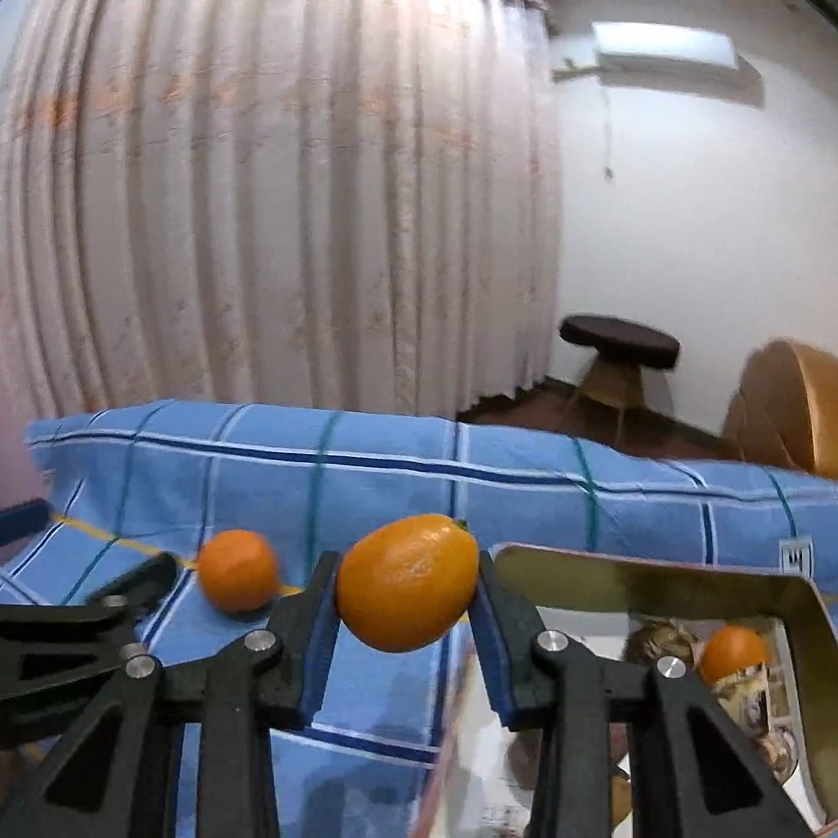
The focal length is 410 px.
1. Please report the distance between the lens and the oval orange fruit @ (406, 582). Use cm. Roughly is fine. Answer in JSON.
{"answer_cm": 9}
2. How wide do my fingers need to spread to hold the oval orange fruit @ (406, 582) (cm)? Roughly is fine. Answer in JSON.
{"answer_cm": 4}
